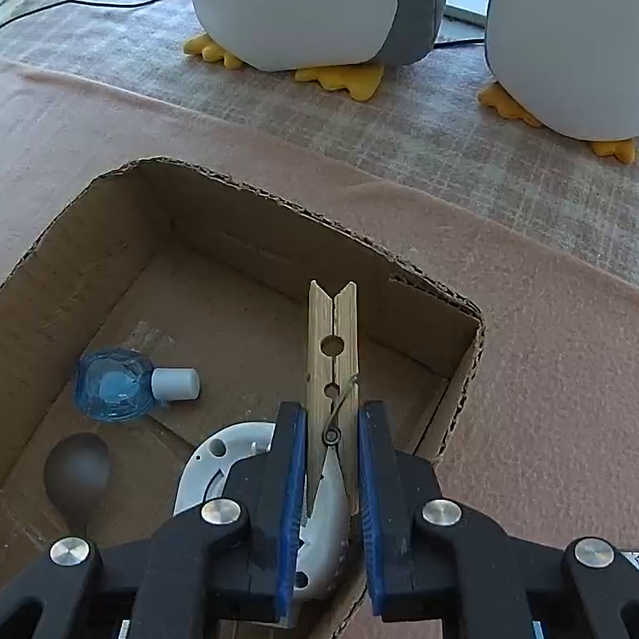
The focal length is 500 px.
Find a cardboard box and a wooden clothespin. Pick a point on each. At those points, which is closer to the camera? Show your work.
Cardboard box: pixel (174, 262), depth ~ 23.7 cm
Wooden clothespin: pixel (330, 338), depth ~ 12.9 cm
Depths: 12.9 < 23.7
Closer: wooden clothespin
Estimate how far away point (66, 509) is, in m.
0.181
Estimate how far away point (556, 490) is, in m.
0.180
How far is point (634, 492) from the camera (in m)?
0.175
